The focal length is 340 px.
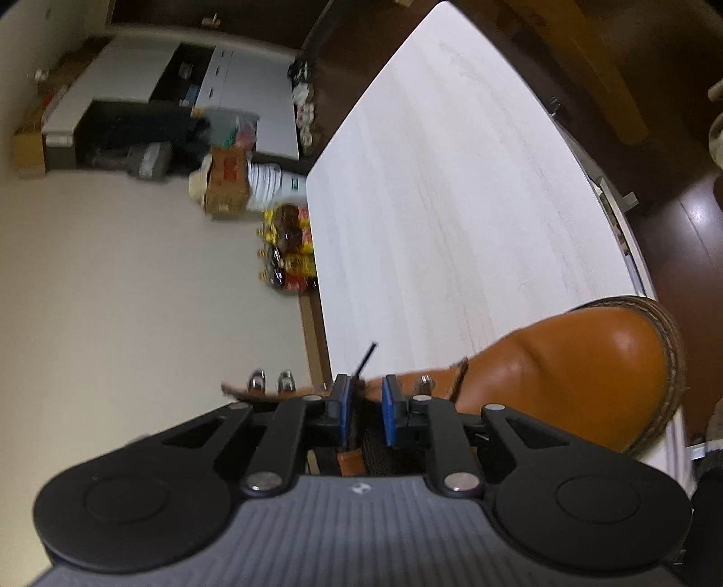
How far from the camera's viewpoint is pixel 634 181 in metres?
0.62

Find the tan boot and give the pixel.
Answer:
(587, 361)

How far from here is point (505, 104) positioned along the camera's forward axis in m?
0.24

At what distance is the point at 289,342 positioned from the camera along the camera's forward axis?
198.5cm

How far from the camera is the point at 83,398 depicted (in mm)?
1212

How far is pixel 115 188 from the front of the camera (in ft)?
5.58

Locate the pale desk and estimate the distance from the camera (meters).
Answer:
(452, 181), 0.295 meters

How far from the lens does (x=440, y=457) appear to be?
0.209 feet

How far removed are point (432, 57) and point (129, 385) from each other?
5.960ft

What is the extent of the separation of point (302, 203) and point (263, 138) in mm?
597

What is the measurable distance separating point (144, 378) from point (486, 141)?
5.894 feet

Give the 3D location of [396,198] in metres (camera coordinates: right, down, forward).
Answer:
(0.037, -0.123, 0.366)

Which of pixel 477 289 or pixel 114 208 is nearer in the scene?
pixel 477 289

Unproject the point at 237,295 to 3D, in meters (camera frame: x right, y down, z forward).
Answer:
(-0.754, -0.071, 1.917)

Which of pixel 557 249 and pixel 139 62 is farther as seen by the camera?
pixel 139 62

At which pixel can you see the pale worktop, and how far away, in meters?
(452, 203), 0.296 meters

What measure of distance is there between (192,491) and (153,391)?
1.79 metres

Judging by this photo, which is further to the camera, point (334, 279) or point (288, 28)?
point (288, 28)

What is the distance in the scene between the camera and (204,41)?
2213mm

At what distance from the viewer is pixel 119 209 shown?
1679 mm
